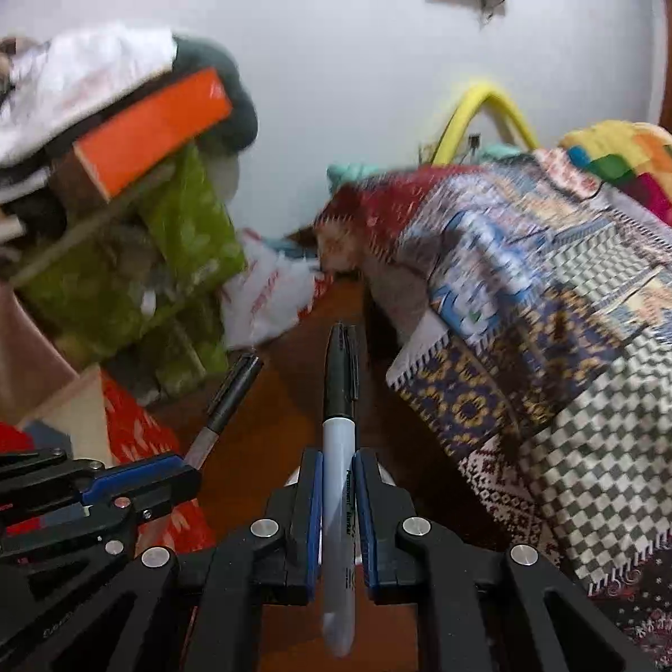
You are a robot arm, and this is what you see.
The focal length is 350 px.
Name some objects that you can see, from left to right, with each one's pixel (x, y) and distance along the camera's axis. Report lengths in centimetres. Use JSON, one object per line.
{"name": "orange box", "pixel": [121, 150], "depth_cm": 31.7}
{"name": "white plastic bag", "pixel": [259, 304], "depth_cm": 90.3}
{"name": "yellow curved tube", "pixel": [479, 94], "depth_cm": 88.7}

